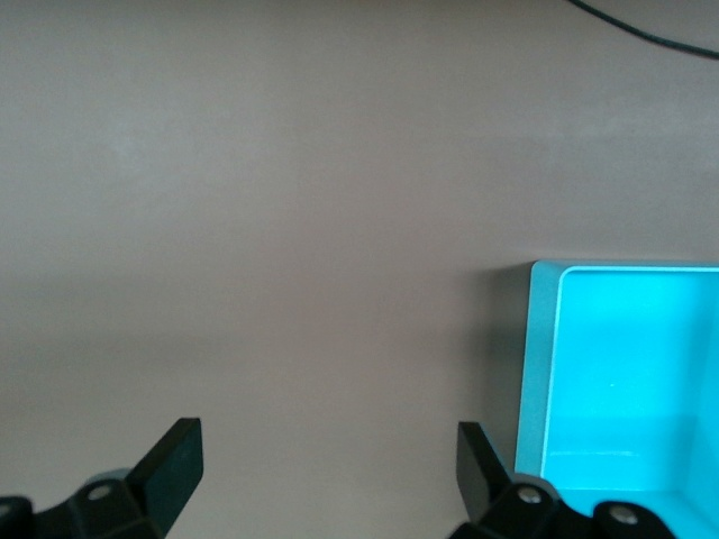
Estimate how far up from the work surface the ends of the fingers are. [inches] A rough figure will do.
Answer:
I'd estimate 14 in.
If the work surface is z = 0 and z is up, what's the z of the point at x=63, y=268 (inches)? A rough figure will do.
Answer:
It's 0 in up.
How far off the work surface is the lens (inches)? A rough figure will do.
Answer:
It's 20 in up.
